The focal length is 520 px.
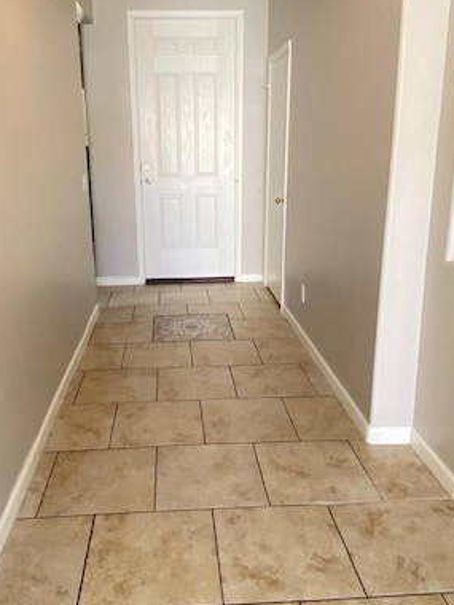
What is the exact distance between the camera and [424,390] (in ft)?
7.48

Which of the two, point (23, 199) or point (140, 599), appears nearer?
point (140, 599)

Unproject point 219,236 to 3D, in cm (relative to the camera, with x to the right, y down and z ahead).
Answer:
(-10, -63, 482)

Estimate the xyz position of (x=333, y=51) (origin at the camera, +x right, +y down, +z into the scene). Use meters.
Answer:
(0.54, -1.31, 2.68)

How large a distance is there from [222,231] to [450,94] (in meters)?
3.02

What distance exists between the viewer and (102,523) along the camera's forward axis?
188 cm

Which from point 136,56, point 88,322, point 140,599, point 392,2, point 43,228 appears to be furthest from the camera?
point 136,56

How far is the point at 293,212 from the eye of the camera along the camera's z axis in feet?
11.9

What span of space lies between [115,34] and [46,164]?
234 cm

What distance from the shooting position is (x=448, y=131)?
1.95 m

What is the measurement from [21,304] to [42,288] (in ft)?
1.07

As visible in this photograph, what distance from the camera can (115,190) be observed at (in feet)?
14.9

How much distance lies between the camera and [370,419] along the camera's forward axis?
239 cm

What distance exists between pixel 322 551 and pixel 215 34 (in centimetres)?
395

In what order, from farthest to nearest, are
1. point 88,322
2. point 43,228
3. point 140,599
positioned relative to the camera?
point 88,322 > point 43,228 > point 140,599

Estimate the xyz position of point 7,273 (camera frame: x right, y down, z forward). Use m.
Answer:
(-0.81, -0.11, 1.85)

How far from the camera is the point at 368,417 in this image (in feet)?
7.87

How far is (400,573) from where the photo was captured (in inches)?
67.6

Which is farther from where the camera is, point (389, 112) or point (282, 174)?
point (282, 174)

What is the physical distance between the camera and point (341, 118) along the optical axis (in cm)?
258

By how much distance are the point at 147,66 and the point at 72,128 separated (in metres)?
1.58

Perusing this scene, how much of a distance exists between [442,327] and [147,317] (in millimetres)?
2376

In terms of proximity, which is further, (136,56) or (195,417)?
(136,56)
